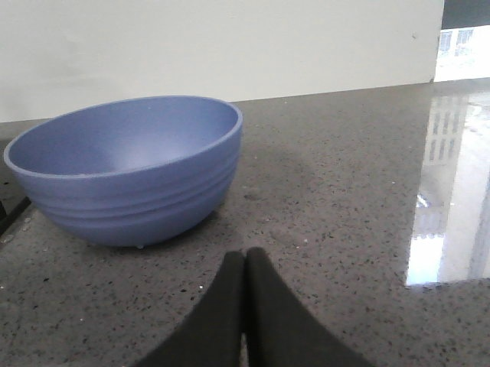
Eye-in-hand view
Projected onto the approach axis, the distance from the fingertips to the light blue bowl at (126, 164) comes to 7.9 inches.
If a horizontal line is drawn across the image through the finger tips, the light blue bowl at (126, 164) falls above it.
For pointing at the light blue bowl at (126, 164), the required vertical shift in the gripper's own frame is down.
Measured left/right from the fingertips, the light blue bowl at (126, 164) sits 3.9 inches to the left.
